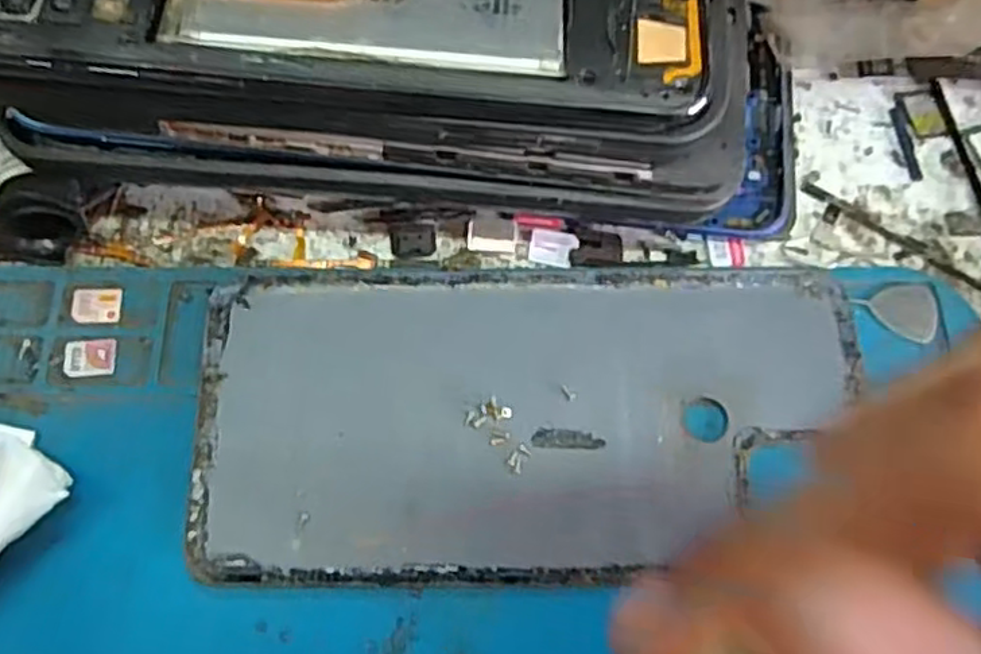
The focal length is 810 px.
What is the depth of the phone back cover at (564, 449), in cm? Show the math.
Edges: (200, 403), (853, 395)
True size ≈ 15.5 cm
Size in pixels = √((853 − 200)² + (403 − 395)²) = 653 px
Depth = focal length × true size / size in pixels = 810 × 15.5 / 653 = 19.2 cm
